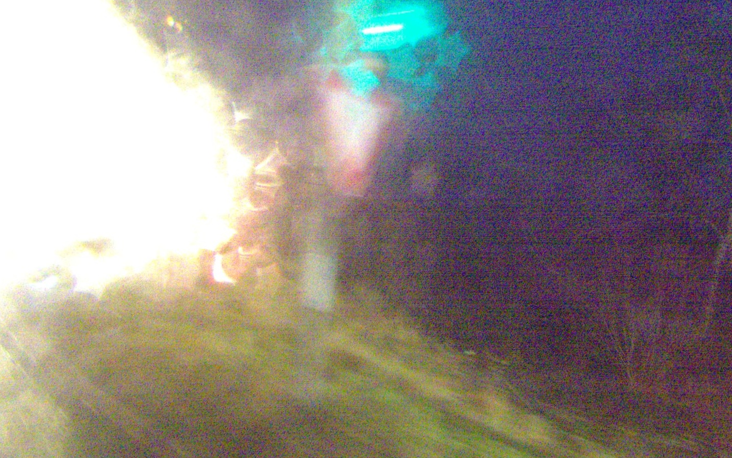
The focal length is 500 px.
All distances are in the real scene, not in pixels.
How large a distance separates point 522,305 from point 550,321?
1623 mm

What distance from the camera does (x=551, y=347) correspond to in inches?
946

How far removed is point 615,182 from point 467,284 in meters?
13.7

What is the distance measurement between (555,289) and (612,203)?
7.86 m

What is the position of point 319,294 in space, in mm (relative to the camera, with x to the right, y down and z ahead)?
(-803, 1110, 8942)

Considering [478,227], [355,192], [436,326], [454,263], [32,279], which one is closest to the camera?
[355,192]

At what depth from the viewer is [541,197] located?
3389cm

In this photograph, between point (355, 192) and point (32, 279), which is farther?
point (32, 279)

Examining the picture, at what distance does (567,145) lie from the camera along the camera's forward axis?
33229mm

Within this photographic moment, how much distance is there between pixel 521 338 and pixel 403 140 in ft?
73.3

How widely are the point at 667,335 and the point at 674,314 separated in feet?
3.60

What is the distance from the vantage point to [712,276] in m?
19.9

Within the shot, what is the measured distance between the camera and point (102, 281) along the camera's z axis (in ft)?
23.5

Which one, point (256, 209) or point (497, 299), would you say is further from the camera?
point (497, 299)

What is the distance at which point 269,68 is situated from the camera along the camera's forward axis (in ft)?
10.2

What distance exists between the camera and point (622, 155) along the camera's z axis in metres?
30.8

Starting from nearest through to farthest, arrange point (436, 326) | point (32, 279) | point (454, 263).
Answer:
point (32, 279)
point (436, 326)
point (454, 263)

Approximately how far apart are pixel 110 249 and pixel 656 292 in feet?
58.6

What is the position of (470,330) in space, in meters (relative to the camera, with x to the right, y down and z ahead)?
(4.99, 4.60, 23.39)

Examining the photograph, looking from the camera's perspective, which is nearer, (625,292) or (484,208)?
(625,292)

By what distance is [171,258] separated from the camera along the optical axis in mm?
10045

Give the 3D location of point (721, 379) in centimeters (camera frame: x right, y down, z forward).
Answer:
(1443, 588, 1932)

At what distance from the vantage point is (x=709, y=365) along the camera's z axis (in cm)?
1970
